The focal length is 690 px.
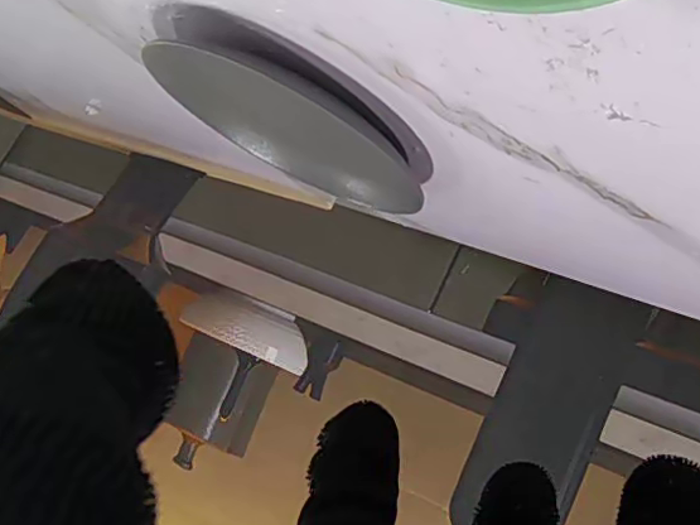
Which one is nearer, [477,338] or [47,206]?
[477,338]

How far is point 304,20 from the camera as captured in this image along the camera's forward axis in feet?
1.100

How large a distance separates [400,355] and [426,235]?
0.108m

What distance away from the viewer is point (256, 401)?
0.636m

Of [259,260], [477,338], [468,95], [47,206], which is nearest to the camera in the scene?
[468,95]

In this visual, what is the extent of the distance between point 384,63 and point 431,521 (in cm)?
34.8

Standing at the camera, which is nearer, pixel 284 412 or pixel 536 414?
pixel 536 414

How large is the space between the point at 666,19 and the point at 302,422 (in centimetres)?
47.6

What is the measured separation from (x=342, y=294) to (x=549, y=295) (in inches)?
7.53

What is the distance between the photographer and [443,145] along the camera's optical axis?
0.384m

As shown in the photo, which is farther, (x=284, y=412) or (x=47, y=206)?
(x=47, y=206)

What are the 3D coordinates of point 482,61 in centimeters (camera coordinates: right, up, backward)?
(5.4, 7.9, -28.2)

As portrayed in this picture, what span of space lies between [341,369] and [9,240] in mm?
494

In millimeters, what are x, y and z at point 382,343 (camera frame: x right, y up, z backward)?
(30, -70, -591)

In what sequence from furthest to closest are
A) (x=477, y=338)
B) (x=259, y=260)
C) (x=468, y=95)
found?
1. (x=259, y=260)
2. (x=477, y=338)
3. (x=468, y=95)

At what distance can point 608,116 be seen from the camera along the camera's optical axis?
267 millimetres

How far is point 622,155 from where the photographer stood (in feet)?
0.945

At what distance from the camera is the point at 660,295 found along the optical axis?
0.437 m

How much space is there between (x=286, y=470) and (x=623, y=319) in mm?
312

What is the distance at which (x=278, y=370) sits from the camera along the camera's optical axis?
637mm

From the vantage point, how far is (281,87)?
38.5cm

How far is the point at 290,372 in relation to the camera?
2.061 feet

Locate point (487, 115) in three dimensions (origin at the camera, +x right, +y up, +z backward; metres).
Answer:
(0.064, 0.067, -0.321)
